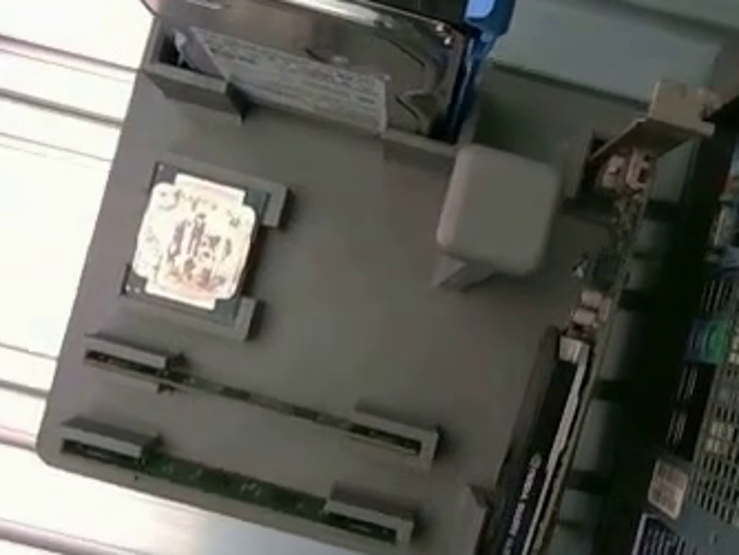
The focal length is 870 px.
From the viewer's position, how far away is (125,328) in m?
0.36

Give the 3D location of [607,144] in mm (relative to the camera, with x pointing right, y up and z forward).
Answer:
(81, 45, 294)

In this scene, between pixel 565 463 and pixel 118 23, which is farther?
pixel 118 23

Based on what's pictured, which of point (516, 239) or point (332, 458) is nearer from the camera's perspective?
point (516, 239)

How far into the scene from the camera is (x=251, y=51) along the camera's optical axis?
27.8 cm

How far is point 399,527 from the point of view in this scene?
0.33 metres

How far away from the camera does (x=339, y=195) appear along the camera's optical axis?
0.36 m

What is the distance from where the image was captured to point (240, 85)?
1.088 ft

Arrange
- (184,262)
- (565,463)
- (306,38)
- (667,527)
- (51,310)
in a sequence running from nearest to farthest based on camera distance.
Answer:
(306,38) < (565,463) < (667,527) < (184,262) < (51,310)

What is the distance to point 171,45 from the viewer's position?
1.095 ft

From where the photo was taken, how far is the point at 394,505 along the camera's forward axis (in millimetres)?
350

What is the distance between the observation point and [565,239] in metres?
0.35

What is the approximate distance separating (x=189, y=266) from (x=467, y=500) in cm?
14.5

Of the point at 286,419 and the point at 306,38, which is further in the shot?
the point at 286,419

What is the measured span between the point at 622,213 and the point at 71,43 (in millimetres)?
238

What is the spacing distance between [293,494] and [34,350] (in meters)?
0.13

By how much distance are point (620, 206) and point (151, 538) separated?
0.23m

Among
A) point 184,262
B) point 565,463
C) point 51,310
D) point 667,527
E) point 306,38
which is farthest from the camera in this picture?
point 51,310

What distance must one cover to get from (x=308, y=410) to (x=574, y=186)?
13.7 cm

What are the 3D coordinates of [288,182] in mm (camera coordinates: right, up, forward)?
(-33, 38, 361)

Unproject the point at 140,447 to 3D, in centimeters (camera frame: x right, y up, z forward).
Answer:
(-8.8, -6.6, 33.9)

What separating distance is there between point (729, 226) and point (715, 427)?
83 millimetres

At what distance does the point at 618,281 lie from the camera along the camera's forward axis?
28.0 cm
